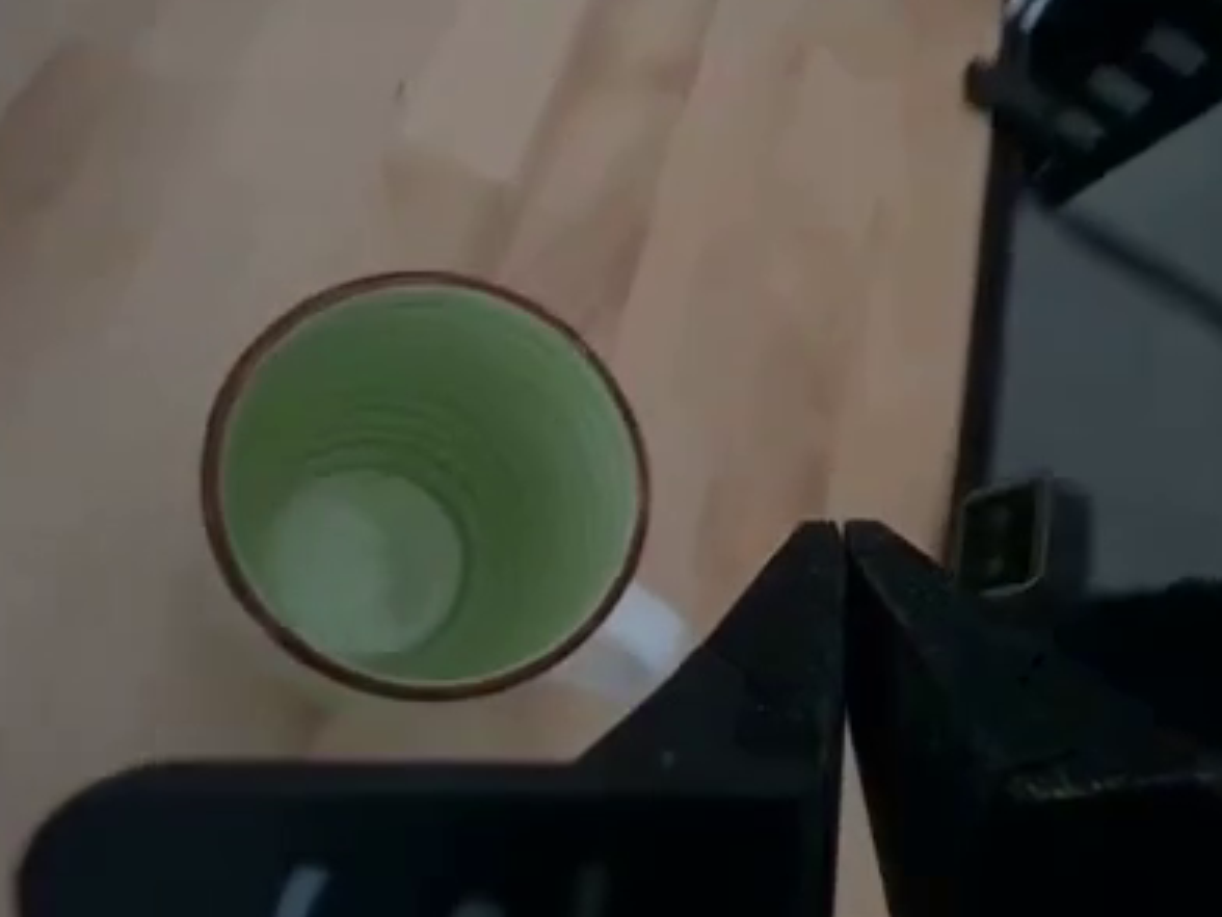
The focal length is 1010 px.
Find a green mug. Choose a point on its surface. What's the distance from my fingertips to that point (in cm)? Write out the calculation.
Where the fingertips would meet: pixel (854, 576), depth ~ 11.0 cm
Green mug: pixel (425, 481), depth ~ 28.9 cm
Ahead = object depth - fingertip depth = 28.9 - 11.0 = 17.9 cm
Right of the fingertips ~ -10.6 cm
Down from the fingertips ~ 0.5 cm
Total distance = sqrt(ahead**2 + right**2 + down**2) = sqrt(17.9**2 + (-10.6)**2 + 0.5**2) = 20.8 cm
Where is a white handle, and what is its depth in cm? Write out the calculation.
Position in the image: (618, 665)
Opposite edges: (595, 691), (671, 608)
Span in pixels = sqrt((671 - 595)**2 + (691 - 608)**2) = 113 px
True span ~ 3.6 cm
Depth = focal length * true span / span in pixels = 1010 * 3.6 / 113 = 32.2 cm
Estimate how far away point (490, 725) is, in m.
0.30
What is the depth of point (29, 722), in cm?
24.2
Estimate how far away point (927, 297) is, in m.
0.44
